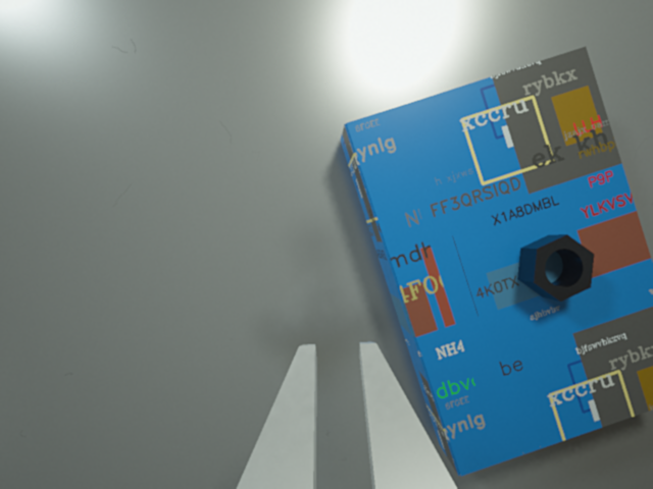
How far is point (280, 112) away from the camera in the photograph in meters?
0.202

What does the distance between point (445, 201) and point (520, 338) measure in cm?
7.4

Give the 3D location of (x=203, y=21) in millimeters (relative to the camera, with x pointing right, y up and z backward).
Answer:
(-65, 118, -200)

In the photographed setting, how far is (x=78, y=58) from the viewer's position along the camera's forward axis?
0.199m

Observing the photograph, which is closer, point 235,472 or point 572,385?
point 572,385

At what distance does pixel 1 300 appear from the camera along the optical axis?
199 millimetres

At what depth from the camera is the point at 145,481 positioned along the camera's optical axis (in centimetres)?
20.2

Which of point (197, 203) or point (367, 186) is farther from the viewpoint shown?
point (197, 203)

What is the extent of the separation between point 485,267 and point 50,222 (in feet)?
0.728

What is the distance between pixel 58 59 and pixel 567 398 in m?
0.307

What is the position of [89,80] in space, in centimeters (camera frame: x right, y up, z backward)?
(-12.5, 8.6, -19.9)

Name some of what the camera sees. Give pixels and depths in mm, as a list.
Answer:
- book (466, 239): 177 mm
- nut (570, 272): 172 mm

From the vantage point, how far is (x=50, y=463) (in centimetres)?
20.1

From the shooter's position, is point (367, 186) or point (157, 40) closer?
point (367, 186)

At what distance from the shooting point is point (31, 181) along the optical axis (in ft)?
0.652

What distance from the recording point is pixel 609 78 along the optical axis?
8.17 inches

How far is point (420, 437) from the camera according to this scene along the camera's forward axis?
0.294 feet

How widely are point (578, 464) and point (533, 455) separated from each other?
0.026 m
